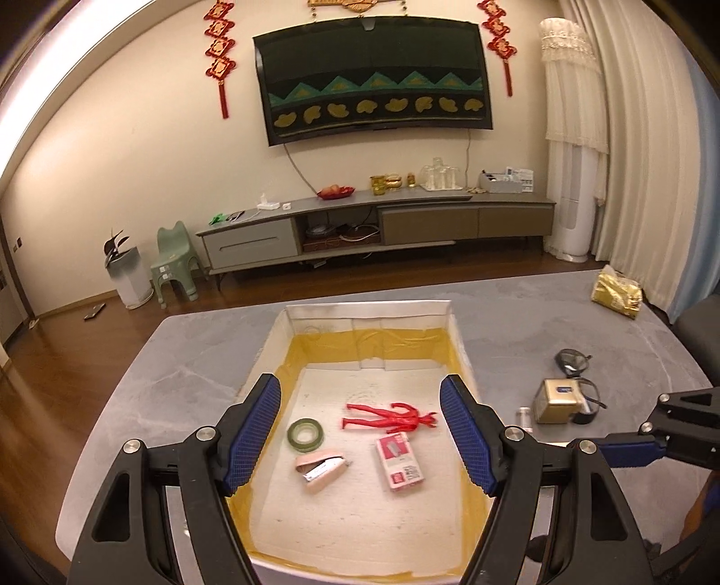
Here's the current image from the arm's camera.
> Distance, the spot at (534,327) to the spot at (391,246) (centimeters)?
119.4cm
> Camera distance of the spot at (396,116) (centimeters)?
136.0cm
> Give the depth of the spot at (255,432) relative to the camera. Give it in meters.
0.085m
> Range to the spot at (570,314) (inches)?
17.9in
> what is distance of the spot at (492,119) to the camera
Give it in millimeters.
1414mm
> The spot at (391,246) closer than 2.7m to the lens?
Yep
